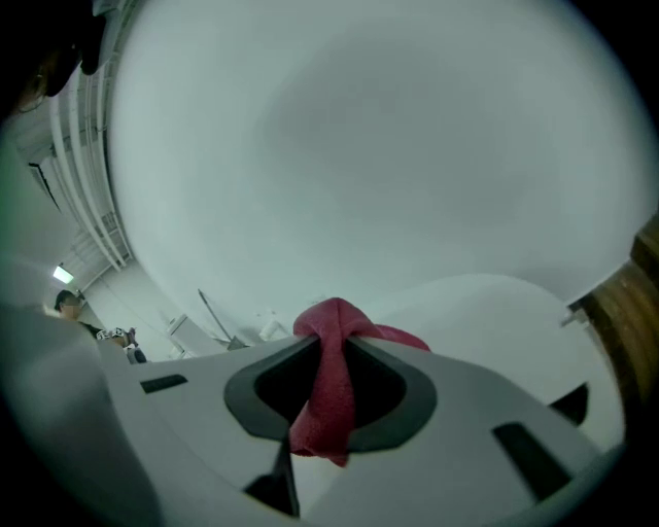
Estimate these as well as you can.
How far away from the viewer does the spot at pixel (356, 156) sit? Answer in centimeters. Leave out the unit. 23.2
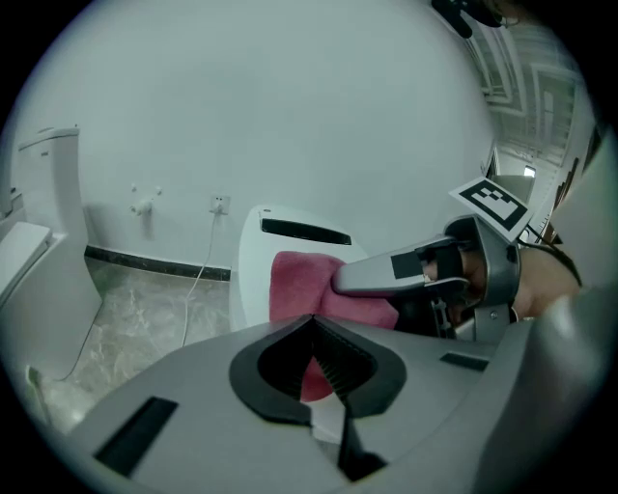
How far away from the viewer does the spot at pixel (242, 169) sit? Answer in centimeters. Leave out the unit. 52.2
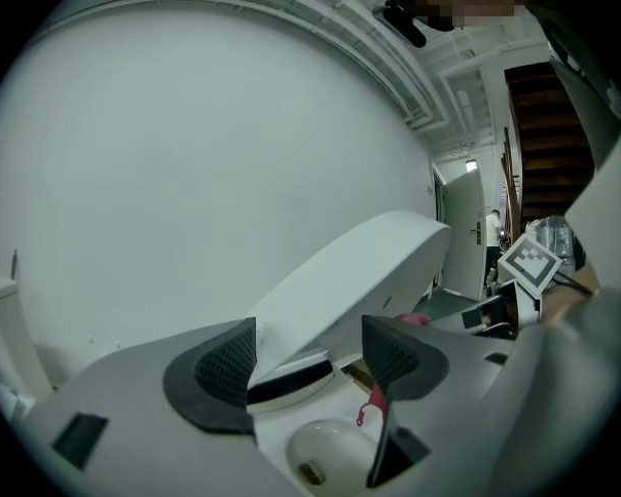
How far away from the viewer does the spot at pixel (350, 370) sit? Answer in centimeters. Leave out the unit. 95.5
